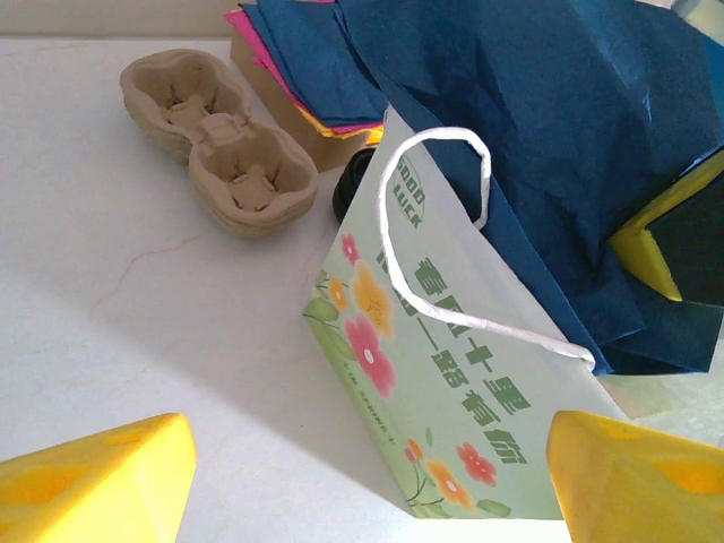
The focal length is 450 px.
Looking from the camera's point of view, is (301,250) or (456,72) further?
(301,250)

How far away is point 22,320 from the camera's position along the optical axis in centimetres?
35.0

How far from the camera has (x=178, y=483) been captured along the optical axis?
8.8 centimetres

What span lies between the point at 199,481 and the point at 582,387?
29.1 cm

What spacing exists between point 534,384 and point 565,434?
11.2 cm

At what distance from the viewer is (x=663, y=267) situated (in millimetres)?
178

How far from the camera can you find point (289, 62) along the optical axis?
1.616ft

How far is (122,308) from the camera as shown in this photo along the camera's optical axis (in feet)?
1.242

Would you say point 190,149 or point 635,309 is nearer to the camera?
point 635,309

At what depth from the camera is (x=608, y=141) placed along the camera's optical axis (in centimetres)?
18.5

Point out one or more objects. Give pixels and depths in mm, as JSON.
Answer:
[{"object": "brown cup carrier", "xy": [221, 141], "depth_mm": 411}]

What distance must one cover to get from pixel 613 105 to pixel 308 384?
0.315m

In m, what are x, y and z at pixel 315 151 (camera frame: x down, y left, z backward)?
(-0.132, 0.052, -0.489)

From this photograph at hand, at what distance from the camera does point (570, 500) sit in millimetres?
85

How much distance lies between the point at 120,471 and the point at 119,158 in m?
0.453

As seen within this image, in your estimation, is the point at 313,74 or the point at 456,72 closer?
the point at 456,72

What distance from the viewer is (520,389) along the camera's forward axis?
0.201 metres

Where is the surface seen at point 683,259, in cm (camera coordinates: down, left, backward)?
(-0.4, -12.5, -17.1)
